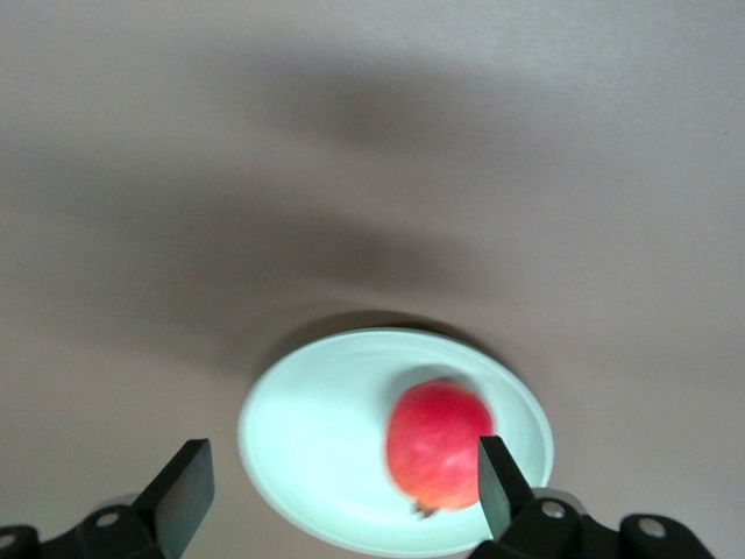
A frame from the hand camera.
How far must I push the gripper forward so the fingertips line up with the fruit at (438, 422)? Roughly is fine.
approximately 10 cm
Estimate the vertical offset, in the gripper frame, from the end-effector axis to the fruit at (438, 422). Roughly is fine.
4 cm down
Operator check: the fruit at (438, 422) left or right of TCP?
right
